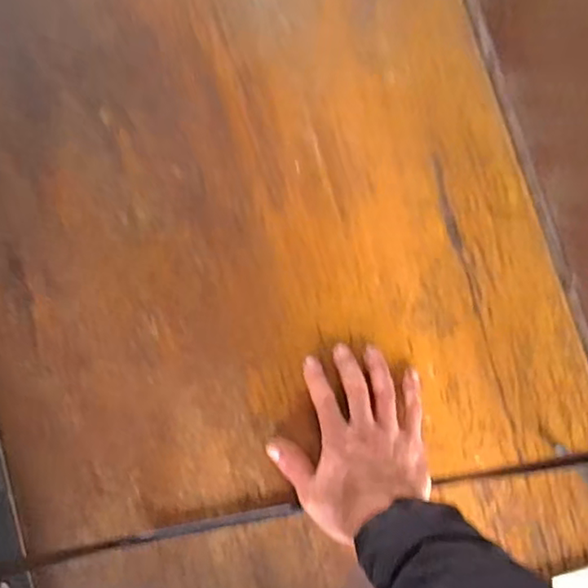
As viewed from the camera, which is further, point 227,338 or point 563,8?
point 563,8

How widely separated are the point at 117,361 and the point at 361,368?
0.24m

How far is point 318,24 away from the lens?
0.73 metres

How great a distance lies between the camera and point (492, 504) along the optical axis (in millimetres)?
597

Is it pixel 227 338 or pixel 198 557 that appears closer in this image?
pixel 198 557

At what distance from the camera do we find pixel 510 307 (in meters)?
0.66

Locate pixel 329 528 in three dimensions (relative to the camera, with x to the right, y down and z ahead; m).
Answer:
(0.033, 0.218, 0.546)

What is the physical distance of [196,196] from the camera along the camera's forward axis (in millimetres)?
677

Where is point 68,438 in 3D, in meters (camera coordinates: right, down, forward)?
(-0.220, 0.145, 0.593)

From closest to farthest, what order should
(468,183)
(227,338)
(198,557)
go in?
1. (198,557)
2. (227,338)
3. (468,183)

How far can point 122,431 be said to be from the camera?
1.975 feet

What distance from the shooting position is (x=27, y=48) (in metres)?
0.71

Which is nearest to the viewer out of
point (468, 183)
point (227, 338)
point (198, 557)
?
point (198, 557)

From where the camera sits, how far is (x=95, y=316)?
25.15 inches

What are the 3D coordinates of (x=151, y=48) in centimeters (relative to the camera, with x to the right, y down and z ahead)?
(-15.2, -25.2, 72.4)

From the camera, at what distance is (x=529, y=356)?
64.4cm

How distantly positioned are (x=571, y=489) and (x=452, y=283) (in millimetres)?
242

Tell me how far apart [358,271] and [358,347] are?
83 millimetres

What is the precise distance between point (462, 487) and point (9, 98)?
61.2 cm

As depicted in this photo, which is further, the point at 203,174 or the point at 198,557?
the point at 203,174

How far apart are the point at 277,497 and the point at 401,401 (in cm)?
15.5

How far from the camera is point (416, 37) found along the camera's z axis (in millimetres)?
745

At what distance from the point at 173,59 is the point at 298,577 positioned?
555 mm
